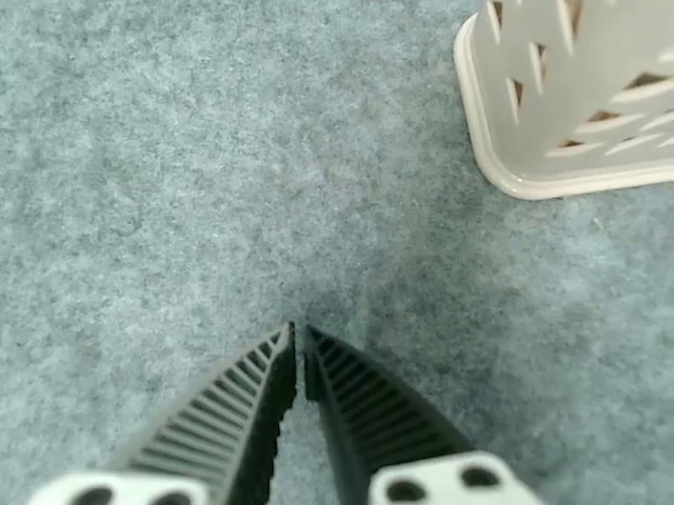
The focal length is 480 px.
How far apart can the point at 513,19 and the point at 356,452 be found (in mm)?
110

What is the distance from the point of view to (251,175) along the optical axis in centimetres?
15.0

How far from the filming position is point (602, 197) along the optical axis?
154 millimetres

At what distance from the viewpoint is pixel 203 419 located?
0.093 meters

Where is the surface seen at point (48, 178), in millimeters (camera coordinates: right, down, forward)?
(-84, -21, 146)

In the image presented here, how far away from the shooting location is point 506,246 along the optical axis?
15.0cm

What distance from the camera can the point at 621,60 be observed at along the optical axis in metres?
0.089

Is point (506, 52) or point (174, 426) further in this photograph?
point (506, 52)

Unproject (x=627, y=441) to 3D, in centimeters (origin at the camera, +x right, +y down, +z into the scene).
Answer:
(9.1, 5.9, 14.4)

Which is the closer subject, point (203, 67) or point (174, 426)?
point (174, 426)

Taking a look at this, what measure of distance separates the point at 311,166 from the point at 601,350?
0.348 feet

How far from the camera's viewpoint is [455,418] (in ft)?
0.468

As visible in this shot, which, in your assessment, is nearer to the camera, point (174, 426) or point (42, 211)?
point (174, 426)

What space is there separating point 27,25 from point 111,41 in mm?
27

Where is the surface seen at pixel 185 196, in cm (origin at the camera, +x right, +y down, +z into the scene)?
(-4.3, -1.6, 14.9)

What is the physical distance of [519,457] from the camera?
5.56 inches

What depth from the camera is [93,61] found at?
151 millimetres

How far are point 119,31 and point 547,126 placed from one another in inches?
5.13

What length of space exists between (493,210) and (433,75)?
4.8 centimetres

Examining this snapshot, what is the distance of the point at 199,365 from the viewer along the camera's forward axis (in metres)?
0.142
